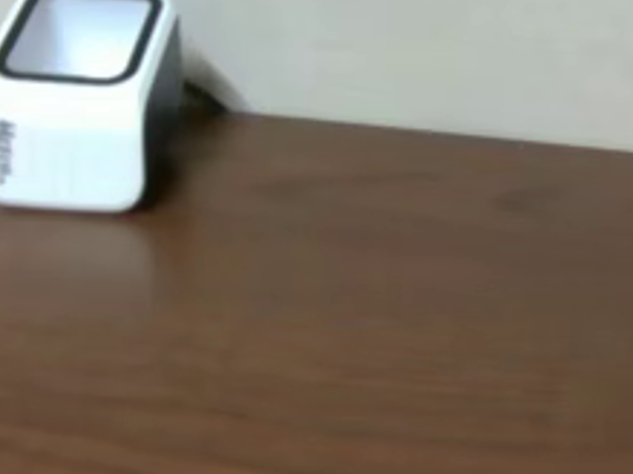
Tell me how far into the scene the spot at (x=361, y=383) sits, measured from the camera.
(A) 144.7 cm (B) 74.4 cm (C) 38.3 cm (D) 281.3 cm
C
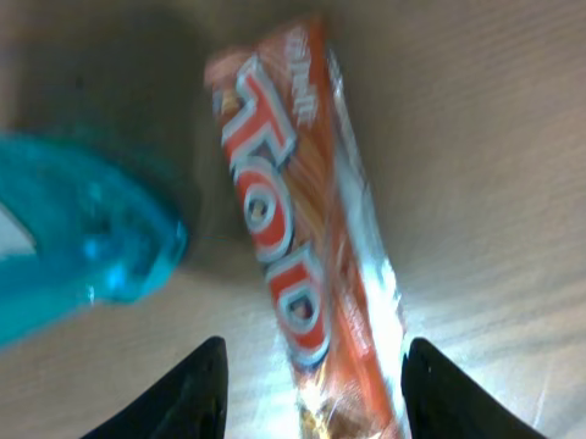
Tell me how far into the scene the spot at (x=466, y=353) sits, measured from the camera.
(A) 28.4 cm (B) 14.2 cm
B
